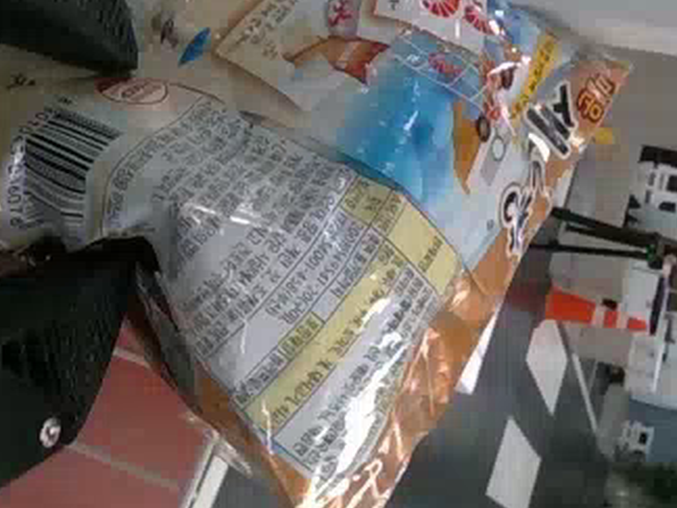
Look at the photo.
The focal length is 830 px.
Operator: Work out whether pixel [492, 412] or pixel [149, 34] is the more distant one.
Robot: pixel [492, 412]
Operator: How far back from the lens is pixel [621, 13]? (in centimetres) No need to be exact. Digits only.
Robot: 23
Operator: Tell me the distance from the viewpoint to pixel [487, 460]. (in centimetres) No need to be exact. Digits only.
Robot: 512
